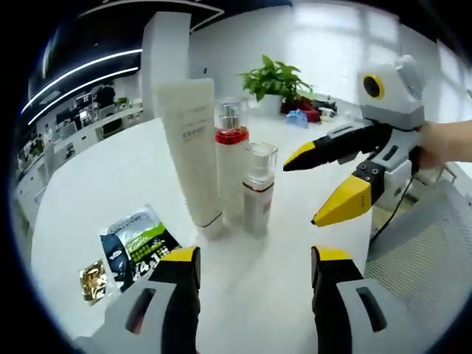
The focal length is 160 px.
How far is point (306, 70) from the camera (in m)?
1.643
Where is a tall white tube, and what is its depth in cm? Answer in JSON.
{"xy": [186, 102], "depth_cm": 10.4}
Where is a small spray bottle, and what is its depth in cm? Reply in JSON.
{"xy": [258, 184], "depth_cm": 15.4}
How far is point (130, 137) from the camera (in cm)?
55.0
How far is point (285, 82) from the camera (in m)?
0.745
